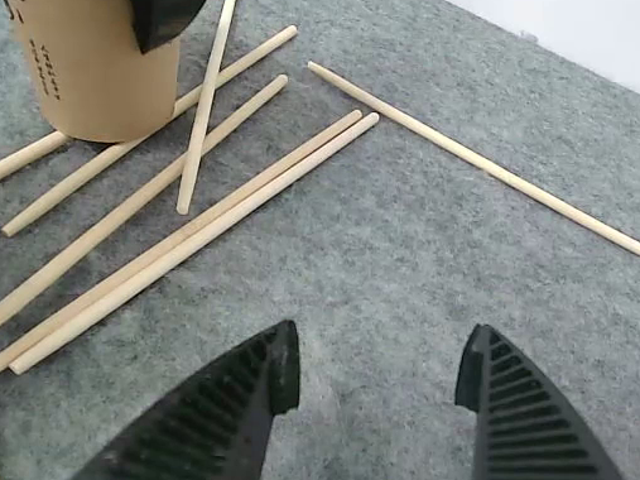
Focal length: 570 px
Depth of the upright paper cup located at (81,36) from the viewer? Use a full sentence. Judging by eye, the upright paper cup located at (81,36) is 19.4 centimeters from the camera.
Let me know the depth of pixel (284,47). Use a full sentence. Pixel (284,47) lies at roughly 31.8 centimeters from the camera.
Could you estimate how far pixel (275,210) is from the camera? Use a full sentence. The depth of pixel (275,210) is 25.5 centimeters.
Tell me how far into the scene pixel (263,284) sits, measured from the camera. Use a full sentence. The distance between the lens and pixel (263,284) is 23.2 centimeters.
Which is farther out, pixel (307,286) or pixel (607,281)? Use a full sentence. In terms of distance to the camera, between pixel (307,286) and pixel (607,281) the larger belongs to pixel (607,281).
Estimate how far pixel (263,284) lies from the upright paper cup located at (81,36) in the physical scene. Use a full sentence. The upright paper cup located at (81,36) and pixel (263,284) are 11.2 centimeters apart.
